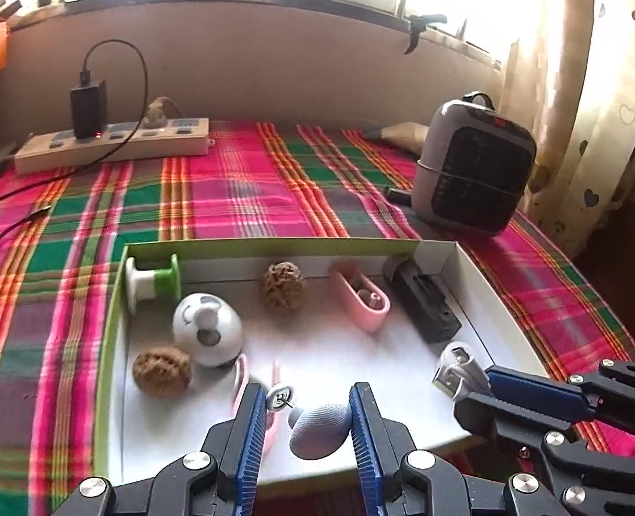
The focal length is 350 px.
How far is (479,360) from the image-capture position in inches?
8.52

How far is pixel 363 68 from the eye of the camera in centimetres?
52.9

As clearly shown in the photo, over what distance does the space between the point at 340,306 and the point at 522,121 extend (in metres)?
0.513

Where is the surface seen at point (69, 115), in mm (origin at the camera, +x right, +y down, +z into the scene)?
(-380, -240, 415)

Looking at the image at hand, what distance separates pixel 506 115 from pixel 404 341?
510mm

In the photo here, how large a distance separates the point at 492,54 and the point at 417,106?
23.4 centimetres

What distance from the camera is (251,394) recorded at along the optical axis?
105 mm

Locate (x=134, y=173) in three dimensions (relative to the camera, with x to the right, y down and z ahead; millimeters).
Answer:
(-193, -95, 330)

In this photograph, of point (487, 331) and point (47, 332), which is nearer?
point (47, 332)

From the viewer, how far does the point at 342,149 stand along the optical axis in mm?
484

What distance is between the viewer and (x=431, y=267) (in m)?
0.274

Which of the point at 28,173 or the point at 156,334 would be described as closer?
the point at 156,334

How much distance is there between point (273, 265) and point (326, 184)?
0.173 m

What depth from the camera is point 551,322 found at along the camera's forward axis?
27.3cm

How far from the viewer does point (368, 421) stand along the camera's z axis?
90mm

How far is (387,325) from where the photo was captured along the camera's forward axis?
22.6cm

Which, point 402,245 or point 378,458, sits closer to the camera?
point 378,458

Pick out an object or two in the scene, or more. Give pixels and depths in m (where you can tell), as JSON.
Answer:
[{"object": "white egg-shaped gadget", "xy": [207, 324], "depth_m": 0.171}, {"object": "brown wrinkled nut", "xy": [162, 367], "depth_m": 0.143}, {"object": "pink plastic clip", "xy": [244, 378]}]
